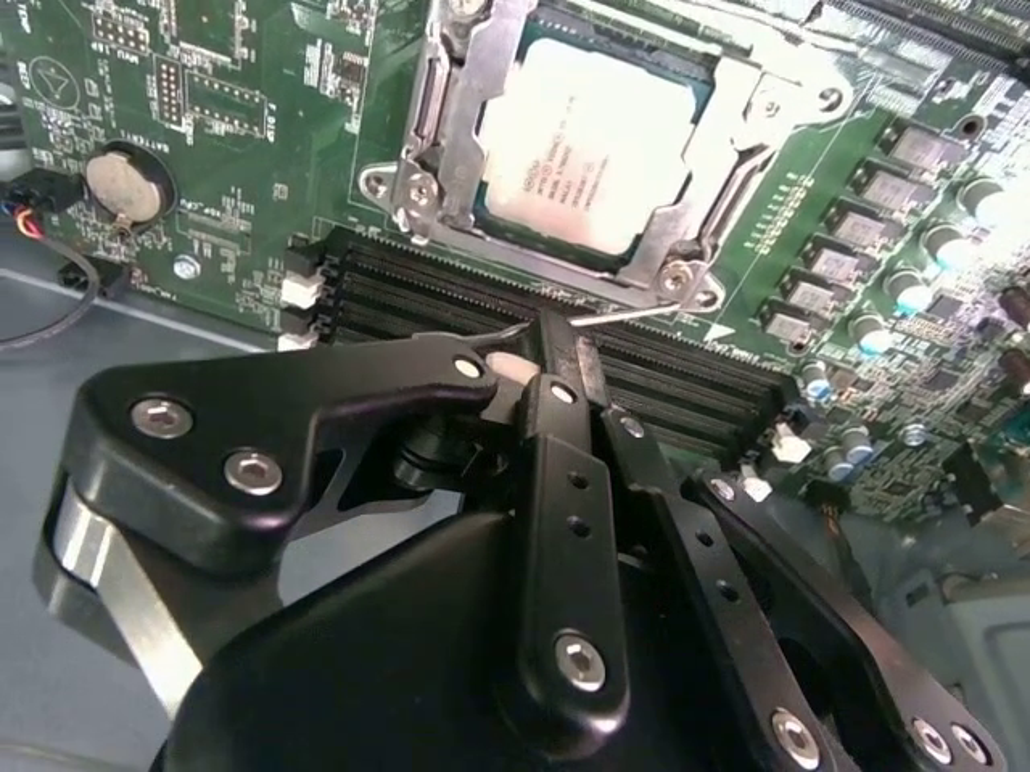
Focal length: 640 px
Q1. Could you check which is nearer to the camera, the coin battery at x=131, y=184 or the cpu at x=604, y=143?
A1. the cpu

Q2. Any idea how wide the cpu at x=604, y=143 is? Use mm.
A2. ~46 mm

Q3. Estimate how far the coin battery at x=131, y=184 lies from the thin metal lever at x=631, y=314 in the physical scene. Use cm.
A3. ~14.3 cm

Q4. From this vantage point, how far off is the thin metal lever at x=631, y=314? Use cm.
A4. ~18.4 cm

